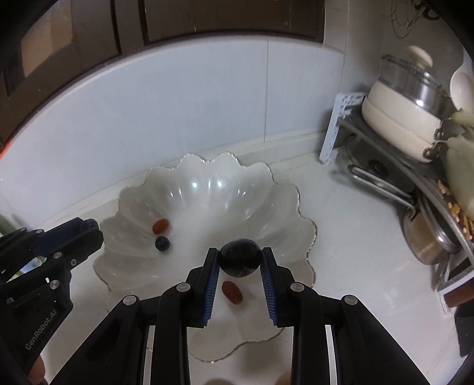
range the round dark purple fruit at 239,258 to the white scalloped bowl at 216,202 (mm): 195
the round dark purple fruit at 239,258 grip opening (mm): 29
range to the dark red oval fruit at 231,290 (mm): 205
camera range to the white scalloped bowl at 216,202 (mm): 297
